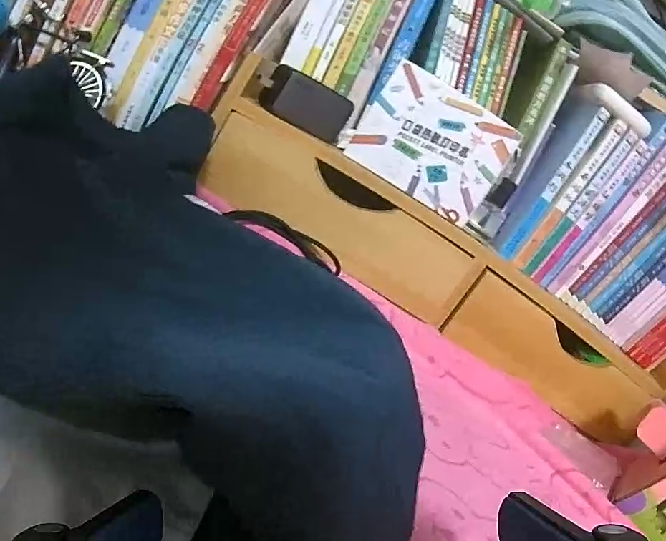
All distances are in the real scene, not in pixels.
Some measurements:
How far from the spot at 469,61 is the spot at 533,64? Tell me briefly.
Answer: Approximately 60 mm.
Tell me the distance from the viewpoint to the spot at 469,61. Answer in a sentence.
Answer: The spot at 469,61 sits about 447 mm away.
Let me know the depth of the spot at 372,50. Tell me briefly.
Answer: Estimated at 446 mm.
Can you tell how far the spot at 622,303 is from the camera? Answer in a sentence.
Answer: The depth is 464 mm.
